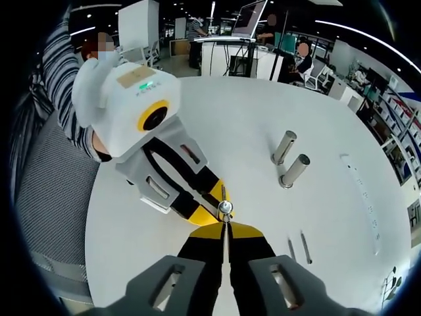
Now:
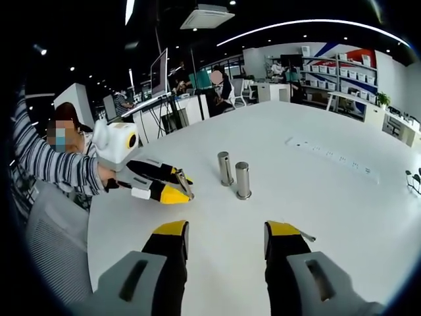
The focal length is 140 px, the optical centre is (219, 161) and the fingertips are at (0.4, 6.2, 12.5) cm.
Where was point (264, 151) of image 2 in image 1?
[320, 150]
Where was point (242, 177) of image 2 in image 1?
[297, 170]
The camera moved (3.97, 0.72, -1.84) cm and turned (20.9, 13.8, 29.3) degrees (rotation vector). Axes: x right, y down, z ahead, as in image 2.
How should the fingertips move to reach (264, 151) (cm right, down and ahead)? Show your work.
Match in image 1: (320, 150)
Lens distortion: too large to triangulate
Depth: about 35.0 cm
Right of the camera: about 11.7 cm
Down from the camera: about -2.8 cm
Offset = (right, down, depth) - fingertips = (11.7, -2.8, 35.0) - (0.4, 6.2, 12.5) = (11.3, -9.0, 22.5) cm
Would closing now pinch that exact spot? no
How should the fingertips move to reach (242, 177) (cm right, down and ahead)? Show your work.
Match in image 1: (297, 170)
Lens distortion: too large to triangulate
Depth: about 20.6 cm
Right of the camera = (x - centre x) * depth / focal length = (242 - 219) * 20.6 / 140 = 3.4 cm
Down from the camera = (y - centre y) * depth / focal length = (177 - 161) * 20.6 / 140 = 2.4 cm
Offset = (right, down, depth) - fingertips = (3.4, 2.4, 20.6) - (0.4, 6.2, 12.5) = (3.0, -3.8, 8.1) cm
Would closing now pinch that exact spot? no
